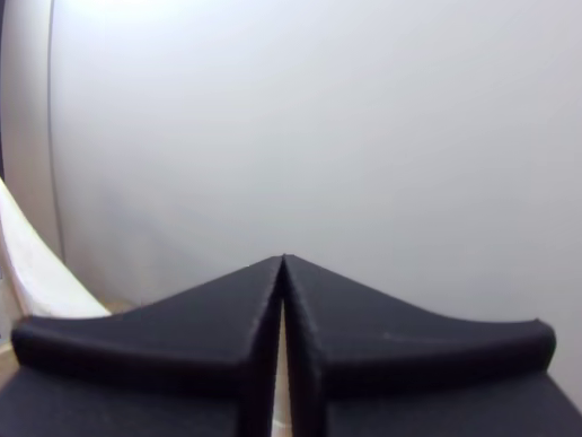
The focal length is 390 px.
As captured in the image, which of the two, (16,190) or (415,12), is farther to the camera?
(16,190)

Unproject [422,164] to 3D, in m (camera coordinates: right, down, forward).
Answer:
(0.217, -0.085, 0.609)

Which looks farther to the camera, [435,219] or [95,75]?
[95,75]

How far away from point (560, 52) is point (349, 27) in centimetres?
36.0

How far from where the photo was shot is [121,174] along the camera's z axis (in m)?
0.967

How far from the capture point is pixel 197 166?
0.830 metres

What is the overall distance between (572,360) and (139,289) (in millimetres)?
1091

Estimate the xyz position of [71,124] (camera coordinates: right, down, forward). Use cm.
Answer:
(-68.3, -27.1, 104.1)

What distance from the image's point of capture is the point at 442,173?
1.958ft

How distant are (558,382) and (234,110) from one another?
86.7 centimetres

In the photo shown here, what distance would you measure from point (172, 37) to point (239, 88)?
22.8 centimetres

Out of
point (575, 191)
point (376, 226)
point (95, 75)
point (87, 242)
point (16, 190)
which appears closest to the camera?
point (575, 191)

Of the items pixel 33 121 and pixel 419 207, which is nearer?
pixel 419 207

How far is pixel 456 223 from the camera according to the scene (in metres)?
0.608

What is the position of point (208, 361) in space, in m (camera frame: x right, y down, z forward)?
(-0.009, 0.016, 0.040)

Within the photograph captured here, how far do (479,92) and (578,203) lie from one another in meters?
0.249

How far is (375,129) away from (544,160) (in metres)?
0.292

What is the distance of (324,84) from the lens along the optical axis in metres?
0.647

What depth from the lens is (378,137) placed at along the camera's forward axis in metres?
0.631

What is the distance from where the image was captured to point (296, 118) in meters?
0.692

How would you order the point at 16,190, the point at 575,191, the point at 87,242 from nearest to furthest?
the point at 575,191
the point at 87,242
the point at 16,190

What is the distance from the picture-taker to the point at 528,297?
1.907 ft

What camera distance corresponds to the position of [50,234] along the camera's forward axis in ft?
4.244
